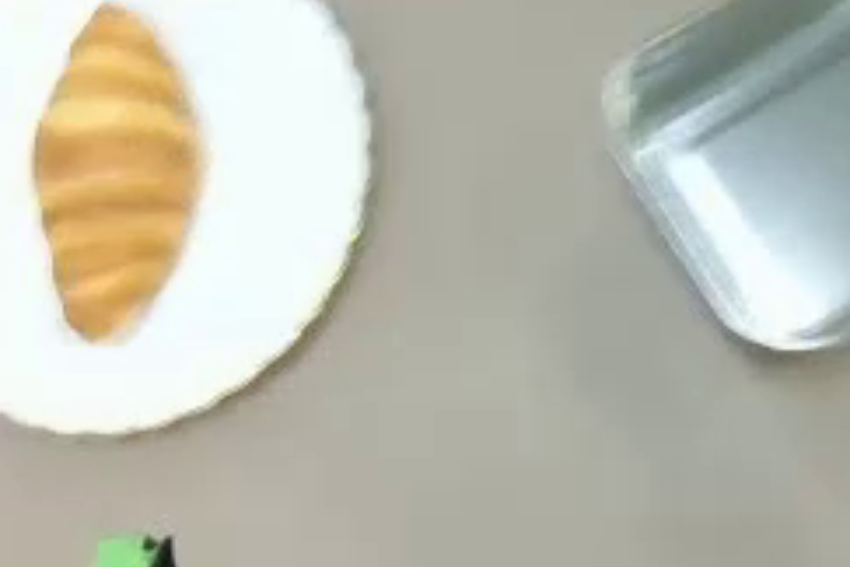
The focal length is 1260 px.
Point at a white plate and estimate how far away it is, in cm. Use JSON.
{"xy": [264, 57], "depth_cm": 52.8}
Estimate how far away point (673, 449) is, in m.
0.463
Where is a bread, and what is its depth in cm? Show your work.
Location: (117, 141)
Edge pixels: (89, 22), (146, 307)
Apparent span = sqrt((146 - 89)^2 + (307 - 22)^2) = 291 px
Physical span: about 12.3 cm
Depth = focal length * physical span / apparent span = 1260 * 12.3 / 291 = 53.3 cm
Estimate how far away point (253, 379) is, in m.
0.497
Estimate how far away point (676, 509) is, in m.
0.456
